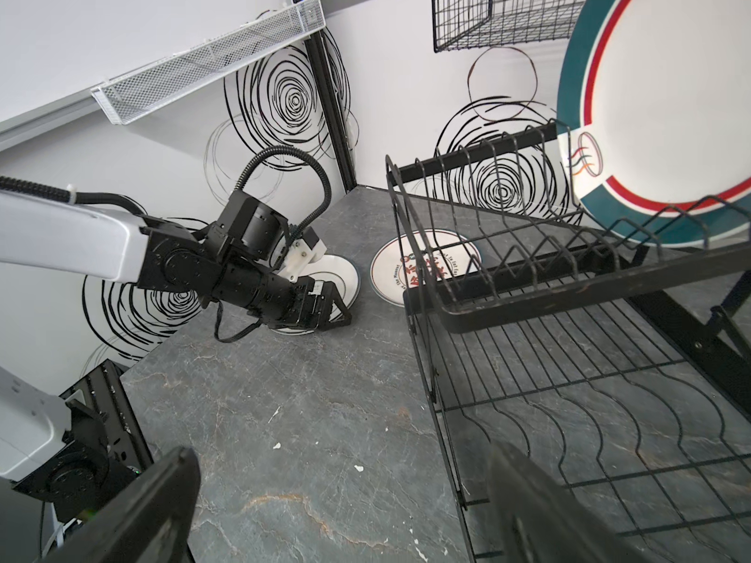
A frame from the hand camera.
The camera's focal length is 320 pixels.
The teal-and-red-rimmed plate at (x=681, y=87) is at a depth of 223mm.
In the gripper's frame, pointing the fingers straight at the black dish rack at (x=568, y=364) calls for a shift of 272mm to the right and 163mm down.
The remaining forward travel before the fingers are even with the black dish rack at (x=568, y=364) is 225mm.
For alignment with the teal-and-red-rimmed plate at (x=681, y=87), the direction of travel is right.
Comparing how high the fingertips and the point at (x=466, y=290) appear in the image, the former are lower.
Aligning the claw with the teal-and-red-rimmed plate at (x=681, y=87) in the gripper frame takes 244mm to the right and 102mm up.
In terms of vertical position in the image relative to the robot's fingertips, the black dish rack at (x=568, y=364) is further up.
